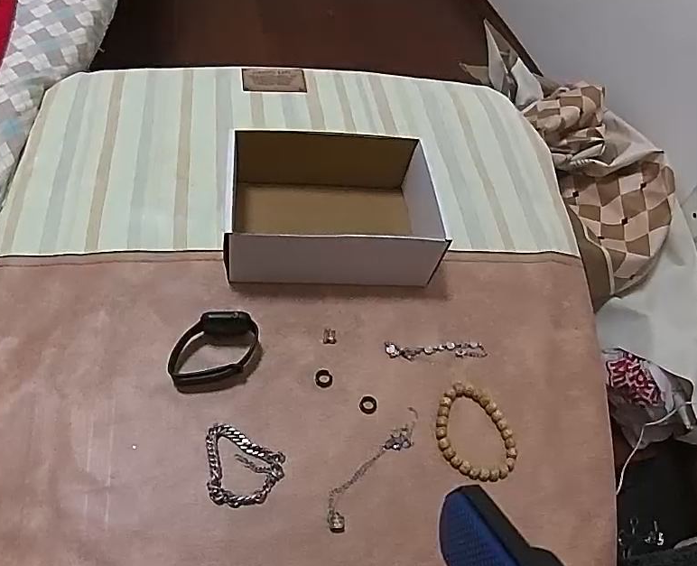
Of the two, the empty white cardboard box at [332, 221] and the table at [70, 528], the farther is the empty white cardboard box.
Ranking the point at [520, 352] and the point at [32, 479] by depth, the farther comes out as the point at [520, 352].
The estimated depth of the small charm at [329, 336] from the camera is 461 mm.
In camera coordinates, the black wristband at [215, 338] has a depth of 443 mm.
Relative to the camera, the point at [433, 379] sits at a depth of 461 mm.
In camera coordinates, the point at [111, 468] has a depth of 369 mm.
Between the point at [390, 527] and the point at [7, 14], the one closer to the camera is the point at [390, 527].
